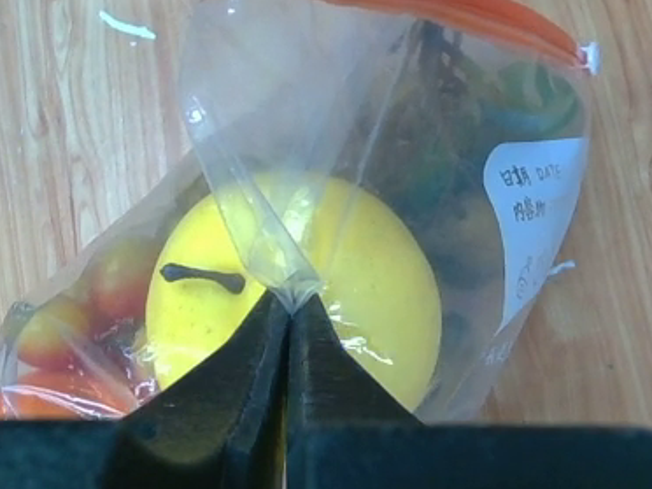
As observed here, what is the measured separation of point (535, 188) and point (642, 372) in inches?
6.43

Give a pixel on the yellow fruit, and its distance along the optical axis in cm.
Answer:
(326, 279), 16.5 cm

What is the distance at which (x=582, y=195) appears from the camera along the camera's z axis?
0.329m

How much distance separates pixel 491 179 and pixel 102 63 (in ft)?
0.797

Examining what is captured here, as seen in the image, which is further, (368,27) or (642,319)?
(642,319)

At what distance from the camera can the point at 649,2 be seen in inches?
13.30

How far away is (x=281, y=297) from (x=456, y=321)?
0.199 ft

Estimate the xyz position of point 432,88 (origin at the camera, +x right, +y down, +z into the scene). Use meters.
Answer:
(0.028, -0.042, 0.180)

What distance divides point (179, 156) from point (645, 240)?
233mm

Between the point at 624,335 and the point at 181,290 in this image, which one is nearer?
the point at 181,290

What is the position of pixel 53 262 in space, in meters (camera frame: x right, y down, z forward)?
(-0.138, 0.009, 0.345)

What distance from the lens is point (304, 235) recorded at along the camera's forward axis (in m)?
0.167

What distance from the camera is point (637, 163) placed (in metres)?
0.330

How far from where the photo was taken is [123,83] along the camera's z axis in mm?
352

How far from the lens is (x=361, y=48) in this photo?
17.0cm

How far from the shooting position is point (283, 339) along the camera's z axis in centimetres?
11.6

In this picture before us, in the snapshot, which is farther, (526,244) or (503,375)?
(503,375)

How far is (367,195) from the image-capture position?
17.3 cm
